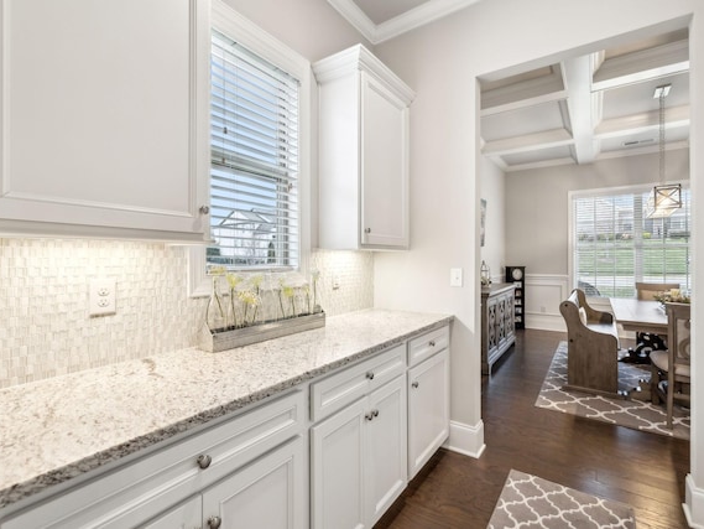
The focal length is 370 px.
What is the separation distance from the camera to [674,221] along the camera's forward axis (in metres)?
5.54

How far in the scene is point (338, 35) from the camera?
98.6 inches

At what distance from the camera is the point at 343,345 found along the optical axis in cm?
168

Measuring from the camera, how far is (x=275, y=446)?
1201mm

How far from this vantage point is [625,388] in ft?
11.6

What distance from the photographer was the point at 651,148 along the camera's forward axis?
5.48 metres

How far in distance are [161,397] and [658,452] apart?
3.10 m

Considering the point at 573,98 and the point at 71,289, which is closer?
the point at 71,289

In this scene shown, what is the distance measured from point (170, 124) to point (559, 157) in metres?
6.50

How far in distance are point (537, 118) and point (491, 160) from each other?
167cm

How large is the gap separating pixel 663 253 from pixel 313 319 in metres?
6.26

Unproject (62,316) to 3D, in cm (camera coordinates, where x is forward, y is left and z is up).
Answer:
(126, 98, -18)

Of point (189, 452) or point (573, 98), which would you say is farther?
point (573, 98)

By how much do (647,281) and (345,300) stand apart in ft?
18.8

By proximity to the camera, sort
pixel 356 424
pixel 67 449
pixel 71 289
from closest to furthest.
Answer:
pixel 67 449 < pixel 71 289 < pixel 356 424

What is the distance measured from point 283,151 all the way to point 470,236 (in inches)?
51.2

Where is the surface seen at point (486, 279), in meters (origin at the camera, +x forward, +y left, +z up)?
(4.91, -1.84, -0.20)

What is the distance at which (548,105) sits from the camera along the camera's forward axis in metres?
4.06

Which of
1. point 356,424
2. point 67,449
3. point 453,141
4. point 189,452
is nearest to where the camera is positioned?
point 67,449

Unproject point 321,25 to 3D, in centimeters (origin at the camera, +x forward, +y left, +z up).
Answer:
(236, 20, 154)

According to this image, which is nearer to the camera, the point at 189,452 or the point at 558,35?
the point at 189,452

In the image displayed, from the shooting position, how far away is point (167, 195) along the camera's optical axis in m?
1.24

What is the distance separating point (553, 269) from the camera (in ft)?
20.9
